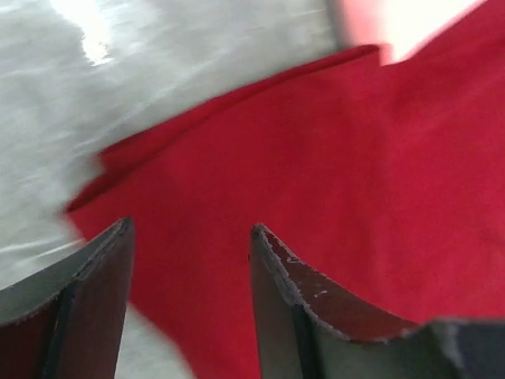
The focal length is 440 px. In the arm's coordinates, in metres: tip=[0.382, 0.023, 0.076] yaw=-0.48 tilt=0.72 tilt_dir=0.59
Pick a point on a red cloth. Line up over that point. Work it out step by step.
Red cloth: pixel (412, 177)
Where the gripper would land: (147, 187)
Error right in the image ~ 0.158 m
Error up in the image ~ -0.009 m, ignoring height (the point only appears above the landing spot because of the viewpoint)
Image right, in the arm's axes = (cos(yaw), sin(yaw)) = (cos(-0.48), sin(-0.48)) = (0.887, -0.462)
Image up, in the arm's axes = (-sin(yaw), cos(yaw)) = (0.462, 0.887)
Move = error right * image right + error up * image up = 0.158 * (0.887, -0.462) + (-0.009) * (0.462, 0.887) = (0.136, -0.081) m
Target = tip + move = (0.382, 0.023) + (0.136, -0.081) = (0.518, -0.058) m
Length of the move = sqrt(0.136**2 + (-0.081)**2) = 0.158 m
Lined up to begin with (within 0.02 m)? 0.158 >= 0.02, so no
